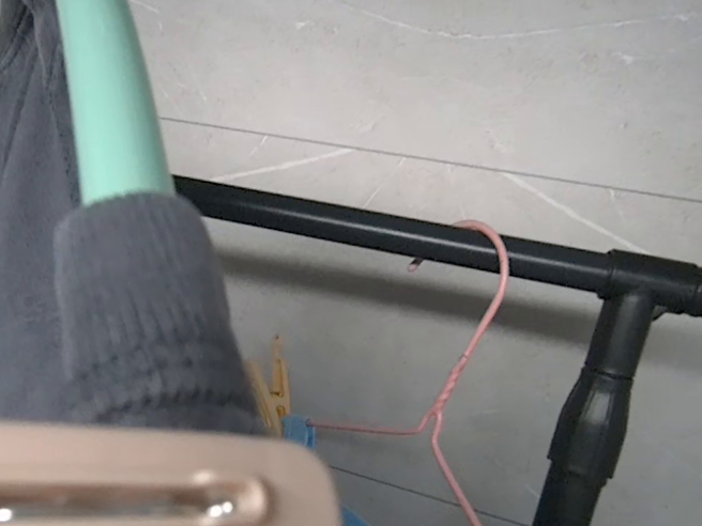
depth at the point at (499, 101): 57 cm
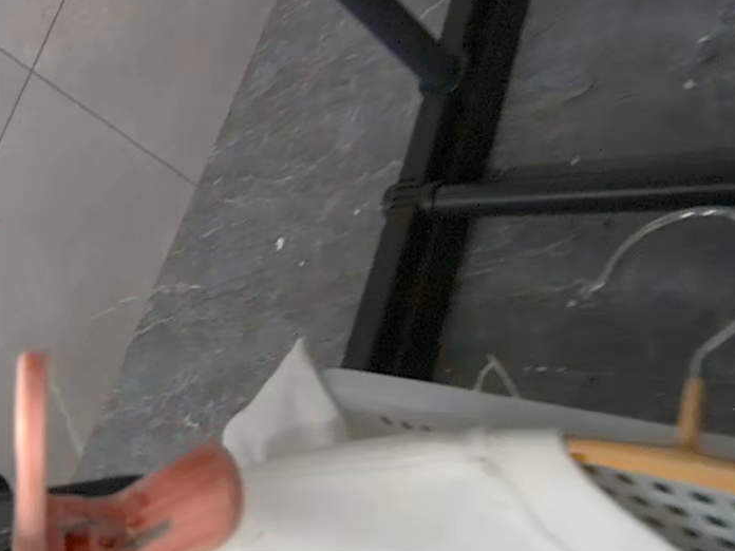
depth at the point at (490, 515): 26 cm
